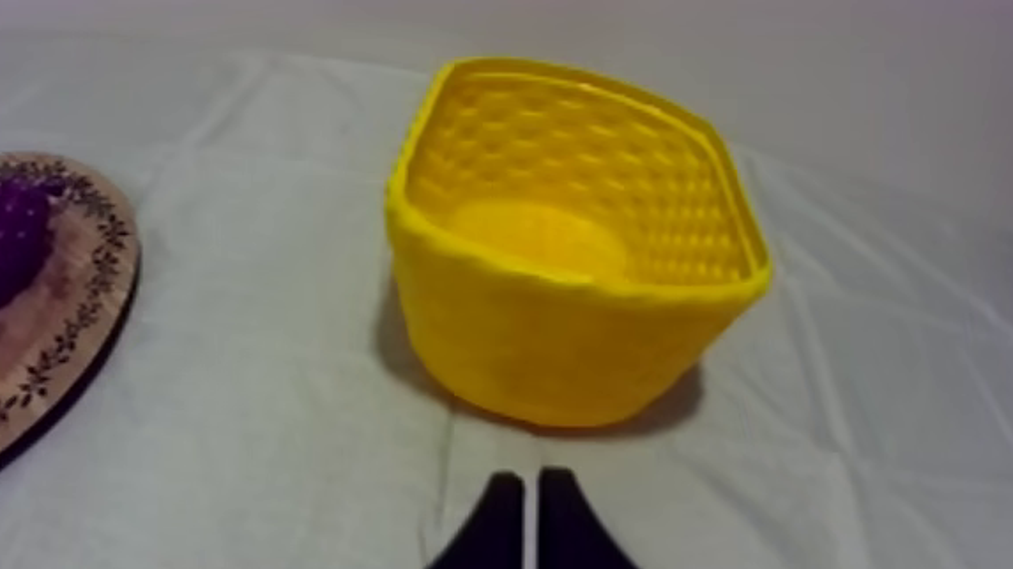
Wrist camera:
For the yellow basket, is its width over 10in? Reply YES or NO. NO
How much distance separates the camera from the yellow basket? approximately 11.4in
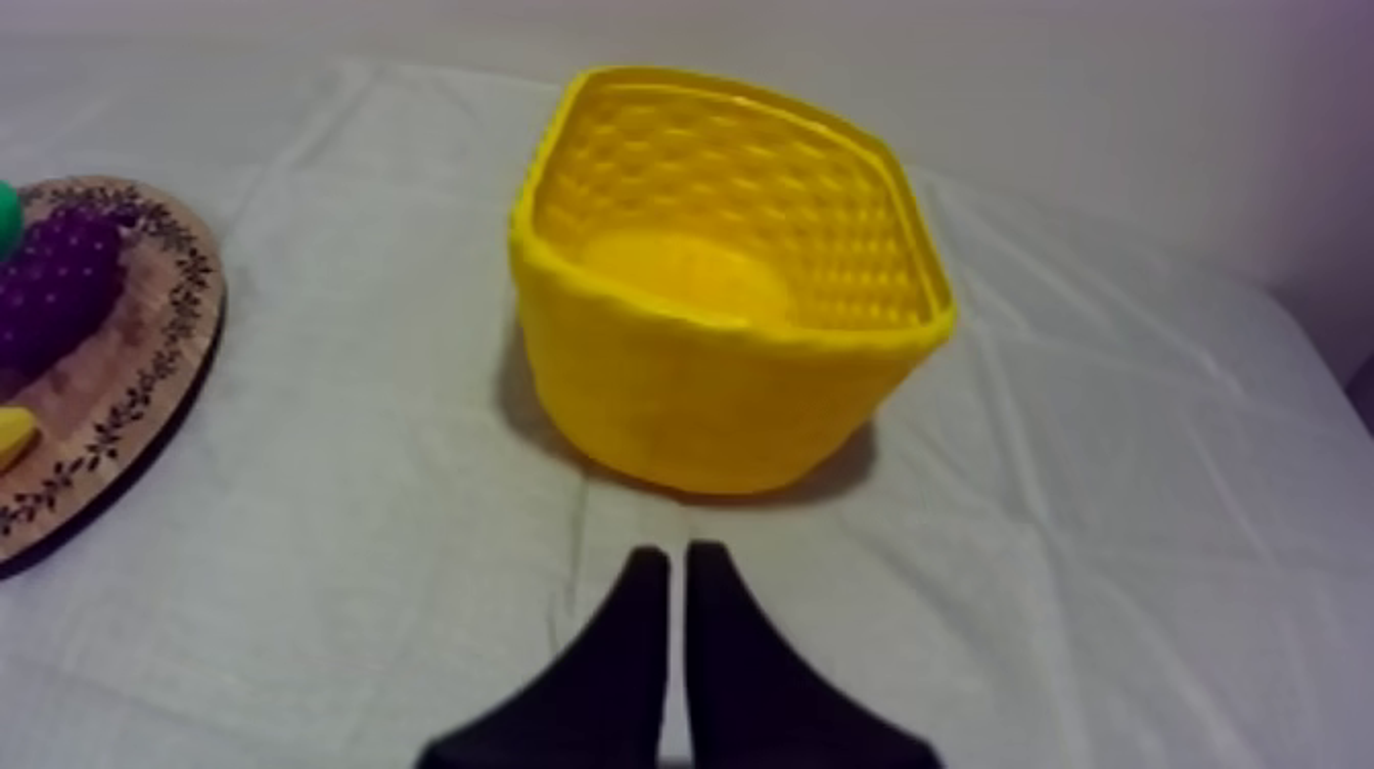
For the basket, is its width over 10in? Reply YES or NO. NO
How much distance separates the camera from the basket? approximately 11.3in
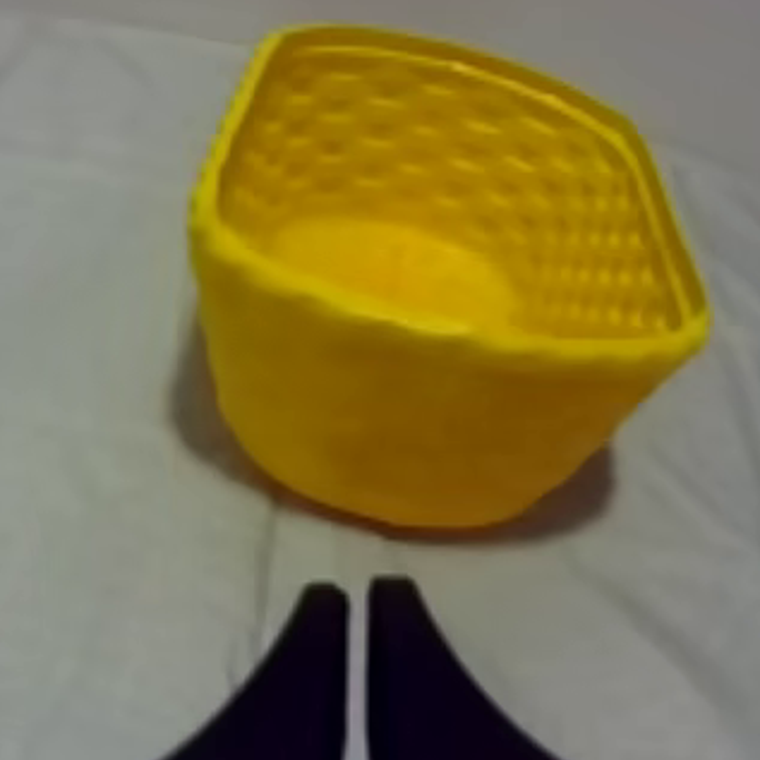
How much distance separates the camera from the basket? approximately 11.1in
